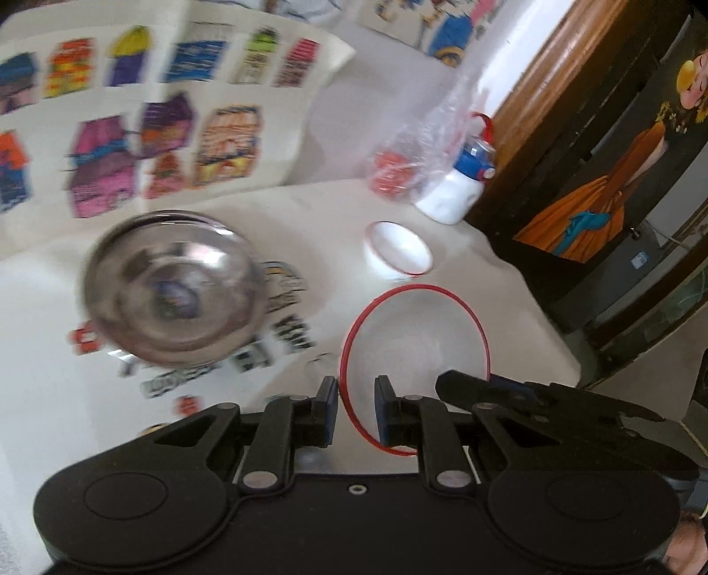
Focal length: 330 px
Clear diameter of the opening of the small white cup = 0.08m
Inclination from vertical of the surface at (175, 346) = 56 deg
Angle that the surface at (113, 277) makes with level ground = 28 deg
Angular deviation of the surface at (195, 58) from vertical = 0 deg
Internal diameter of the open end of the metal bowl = 0.15m
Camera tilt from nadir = 46 deg
